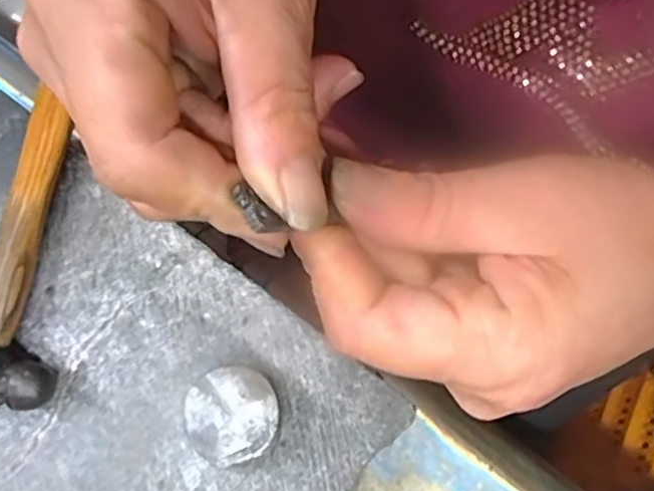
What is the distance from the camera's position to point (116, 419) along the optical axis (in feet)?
0.823

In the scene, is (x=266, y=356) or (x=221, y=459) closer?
(x=221, y=459)

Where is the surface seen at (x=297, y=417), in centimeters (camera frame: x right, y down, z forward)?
(-1.1, 6.6, 25.3)

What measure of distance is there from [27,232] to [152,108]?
5.75 inches

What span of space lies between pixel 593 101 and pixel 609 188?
0.095 m

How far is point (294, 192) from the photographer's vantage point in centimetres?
14.8

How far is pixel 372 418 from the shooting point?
25.3 cm

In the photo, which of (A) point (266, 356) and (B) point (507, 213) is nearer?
(B) point (507, 213)

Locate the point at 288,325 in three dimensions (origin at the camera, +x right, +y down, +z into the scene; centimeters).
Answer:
(-1.5, 3.2, 26.2)

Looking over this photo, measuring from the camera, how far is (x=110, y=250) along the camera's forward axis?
0.269m

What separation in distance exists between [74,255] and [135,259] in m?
0.025

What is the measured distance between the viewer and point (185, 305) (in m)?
0.263

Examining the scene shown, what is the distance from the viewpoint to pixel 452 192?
0.173m

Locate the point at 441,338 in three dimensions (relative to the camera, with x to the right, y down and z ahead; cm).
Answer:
(2.7, 2.2, 15.6)

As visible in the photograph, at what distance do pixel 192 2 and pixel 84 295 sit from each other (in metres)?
0.151

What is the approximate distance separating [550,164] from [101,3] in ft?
0.374

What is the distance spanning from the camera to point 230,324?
26.2 cm

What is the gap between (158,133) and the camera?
0.139 metres

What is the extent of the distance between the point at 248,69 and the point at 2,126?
7.16 inches

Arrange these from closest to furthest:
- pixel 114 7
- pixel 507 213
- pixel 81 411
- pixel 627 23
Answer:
pixel 114 7 → pixel 507 213 → pixel 627 23 → pixel 81 411

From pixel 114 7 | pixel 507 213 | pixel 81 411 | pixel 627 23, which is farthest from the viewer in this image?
pixel 81 411

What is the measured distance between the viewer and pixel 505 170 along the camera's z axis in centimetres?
17.3

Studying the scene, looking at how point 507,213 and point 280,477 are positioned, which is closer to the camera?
point 507,213
